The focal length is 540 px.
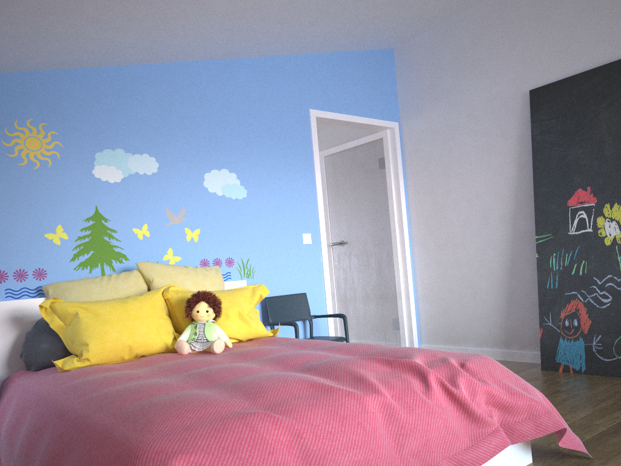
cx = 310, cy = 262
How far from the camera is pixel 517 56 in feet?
13.2

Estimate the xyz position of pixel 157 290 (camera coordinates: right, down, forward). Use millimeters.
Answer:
(-813, 147, 2850)

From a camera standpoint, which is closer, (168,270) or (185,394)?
(185,394)

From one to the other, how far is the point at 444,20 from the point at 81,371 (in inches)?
154

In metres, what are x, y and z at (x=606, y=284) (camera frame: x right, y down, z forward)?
(1.90, 0.14, 3.45)

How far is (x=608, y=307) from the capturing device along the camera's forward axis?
3431 mm

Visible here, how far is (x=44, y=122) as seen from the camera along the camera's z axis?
309 centimetres

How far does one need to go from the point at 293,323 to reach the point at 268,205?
3.16ft

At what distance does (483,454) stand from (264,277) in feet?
7.98

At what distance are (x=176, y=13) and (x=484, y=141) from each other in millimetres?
2578

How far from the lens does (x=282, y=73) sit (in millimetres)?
4174

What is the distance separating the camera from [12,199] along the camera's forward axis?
117 inches

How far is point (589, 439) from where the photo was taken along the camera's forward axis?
91.1 inches

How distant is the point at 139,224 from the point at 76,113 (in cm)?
74

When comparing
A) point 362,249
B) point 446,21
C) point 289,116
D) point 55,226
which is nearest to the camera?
point 55,226

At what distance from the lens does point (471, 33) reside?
432 cm

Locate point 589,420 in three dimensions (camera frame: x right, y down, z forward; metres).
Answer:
(1.34, 0.76, 2.58)

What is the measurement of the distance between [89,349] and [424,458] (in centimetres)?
164

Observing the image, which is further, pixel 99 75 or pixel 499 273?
pixel 499 273

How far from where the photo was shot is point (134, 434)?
1414 mm

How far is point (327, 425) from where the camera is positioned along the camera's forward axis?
1.53 m

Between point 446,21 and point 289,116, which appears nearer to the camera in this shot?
point 289,116

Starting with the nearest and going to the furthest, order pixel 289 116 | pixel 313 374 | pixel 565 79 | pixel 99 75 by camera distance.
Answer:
pixel 313 374, pixel 99 75, pixel 565 79, pixel 289 116
